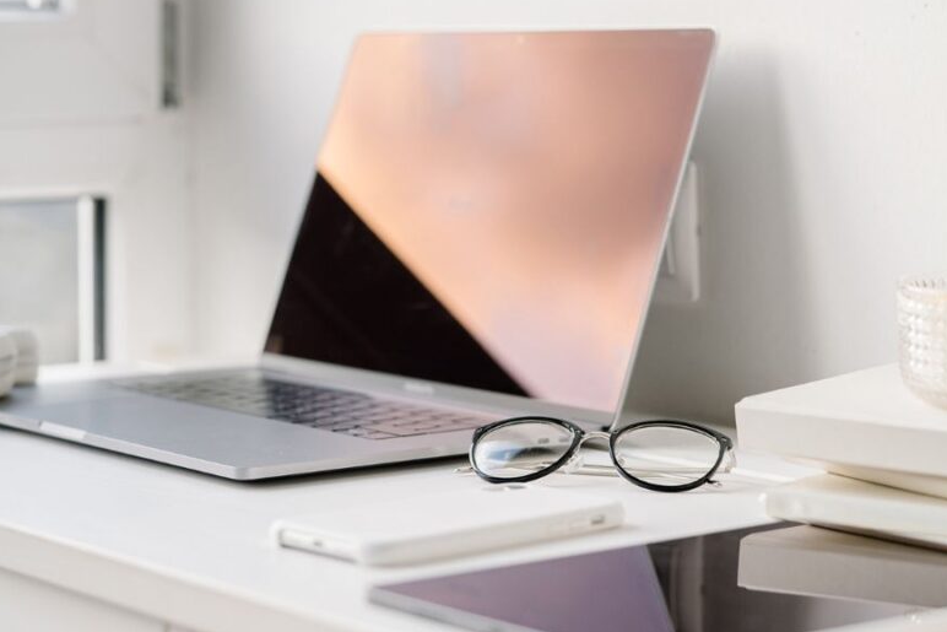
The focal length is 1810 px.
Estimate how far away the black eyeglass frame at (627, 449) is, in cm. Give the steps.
Edges: (467, 452), (732, 459)
Actual size ≈ 14.5 cm
Size in pixels = √((732 − 467)² + (459 − 452)²) = 265 px
Depth = focal length × actual size / size in pixels = 1810 × 14.5 / 265 = 99.0 cm
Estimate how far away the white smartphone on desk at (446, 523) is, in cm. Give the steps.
Edges: (286, 549), (612, 494)
Actual size ≈ 15.4 cm
Size in pixels = √((612 − 286)² + (549 − 494)²) = 331 px
Depth = focal length × actual size / size in pixels = 1810 × 15.4 / 331 = 84.2 cm
